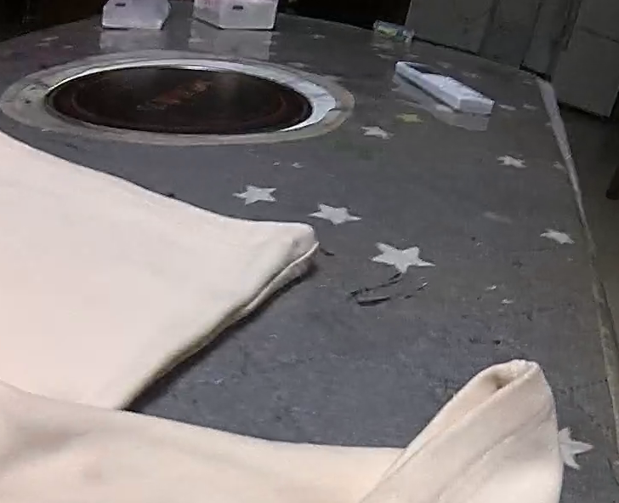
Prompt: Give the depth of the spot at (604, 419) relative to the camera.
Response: 23.1 centimetres

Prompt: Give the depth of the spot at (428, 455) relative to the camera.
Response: 15.2 centimetres

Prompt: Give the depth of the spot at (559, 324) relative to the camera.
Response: 29.1 centimetres

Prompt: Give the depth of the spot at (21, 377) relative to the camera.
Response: 19.8 centimetres

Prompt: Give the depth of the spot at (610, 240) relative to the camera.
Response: 219.9 centimetres

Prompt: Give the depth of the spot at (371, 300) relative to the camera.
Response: 28.4 centimetres

